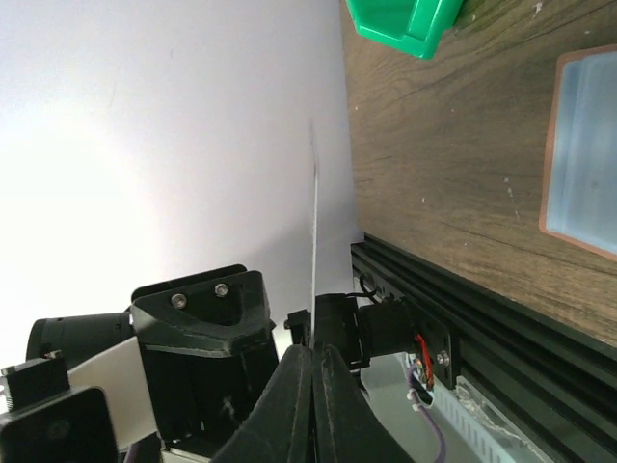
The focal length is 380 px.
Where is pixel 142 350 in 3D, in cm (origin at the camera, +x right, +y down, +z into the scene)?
(-8.0, 5.8, 18.1)

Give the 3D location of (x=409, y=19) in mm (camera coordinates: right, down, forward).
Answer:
(85, -176, 310)

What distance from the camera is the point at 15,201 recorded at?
25.39 inches

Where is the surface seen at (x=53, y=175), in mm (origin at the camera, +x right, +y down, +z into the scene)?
(-443, -99, 651)

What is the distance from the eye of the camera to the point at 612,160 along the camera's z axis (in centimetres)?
18.2

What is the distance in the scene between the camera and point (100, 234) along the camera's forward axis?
0.678 metres

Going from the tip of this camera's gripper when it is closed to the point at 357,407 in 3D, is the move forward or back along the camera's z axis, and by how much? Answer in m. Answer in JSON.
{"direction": "back", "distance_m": 0.033}

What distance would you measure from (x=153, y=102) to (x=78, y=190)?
0.673 feet

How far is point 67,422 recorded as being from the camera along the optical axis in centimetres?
16.2

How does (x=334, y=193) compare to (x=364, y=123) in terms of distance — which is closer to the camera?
(x=364, y=123)

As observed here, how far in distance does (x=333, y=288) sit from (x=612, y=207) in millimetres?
606

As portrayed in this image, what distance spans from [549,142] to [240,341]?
21.8cm

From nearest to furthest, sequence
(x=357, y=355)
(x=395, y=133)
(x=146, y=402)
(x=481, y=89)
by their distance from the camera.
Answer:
(x=146, y=402), (x=481, y=89), (x=357, y=355), (x=395, y=133)

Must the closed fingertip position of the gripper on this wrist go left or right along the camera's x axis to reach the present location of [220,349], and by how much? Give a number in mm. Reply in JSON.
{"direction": "left", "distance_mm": 32}

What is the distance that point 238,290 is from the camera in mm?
191

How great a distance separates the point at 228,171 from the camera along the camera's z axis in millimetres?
702

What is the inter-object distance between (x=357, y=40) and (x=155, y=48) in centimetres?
35.6

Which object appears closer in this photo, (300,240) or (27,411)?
(27,411)

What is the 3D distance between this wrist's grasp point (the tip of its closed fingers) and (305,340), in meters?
0.339

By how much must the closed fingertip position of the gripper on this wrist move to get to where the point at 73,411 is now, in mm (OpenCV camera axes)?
(-105, 45, 70)

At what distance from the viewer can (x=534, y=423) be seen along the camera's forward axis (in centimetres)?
27.6

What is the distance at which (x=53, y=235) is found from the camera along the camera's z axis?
66.3 centimetres

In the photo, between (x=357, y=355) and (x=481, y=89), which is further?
(x=357, y=355)

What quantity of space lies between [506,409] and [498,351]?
0.155ft

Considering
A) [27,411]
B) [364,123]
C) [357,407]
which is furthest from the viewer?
[364,123]

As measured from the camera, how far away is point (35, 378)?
163 mm

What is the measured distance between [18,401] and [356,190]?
57.1 centimetres
